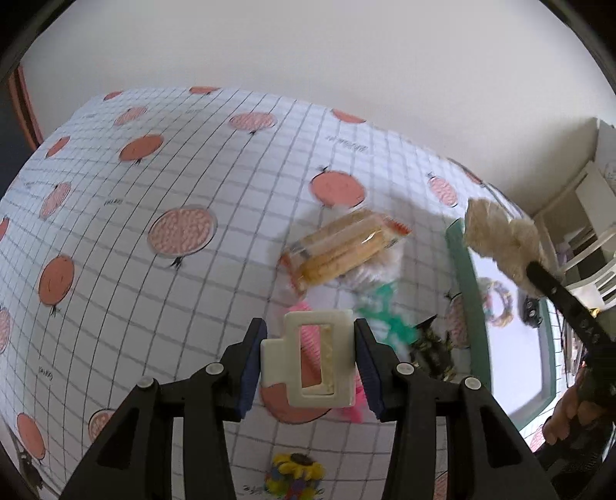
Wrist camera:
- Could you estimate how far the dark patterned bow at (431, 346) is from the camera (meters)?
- That's 0.184 m.
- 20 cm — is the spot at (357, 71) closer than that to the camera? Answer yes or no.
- No.
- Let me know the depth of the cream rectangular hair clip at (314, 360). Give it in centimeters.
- Estimated at 17.4 cm.
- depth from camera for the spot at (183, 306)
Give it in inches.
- Around 7.1 in.
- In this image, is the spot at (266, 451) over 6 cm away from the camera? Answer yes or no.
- Yes.
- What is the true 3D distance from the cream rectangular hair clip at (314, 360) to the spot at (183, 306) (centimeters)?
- ~11.8 cm
